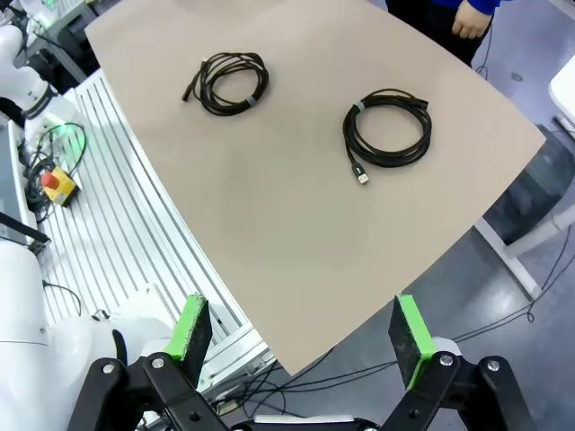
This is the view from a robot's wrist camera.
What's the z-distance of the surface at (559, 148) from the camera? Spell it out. Ninety centimetres.
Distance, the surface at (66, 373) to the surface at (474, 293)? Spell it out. One hundred forty centimetres.
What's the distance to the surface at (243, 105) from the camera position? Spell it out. Fifty-four centimetres.
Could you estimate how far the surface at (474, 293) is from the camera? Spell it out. One hundred twenty-one centimetres.
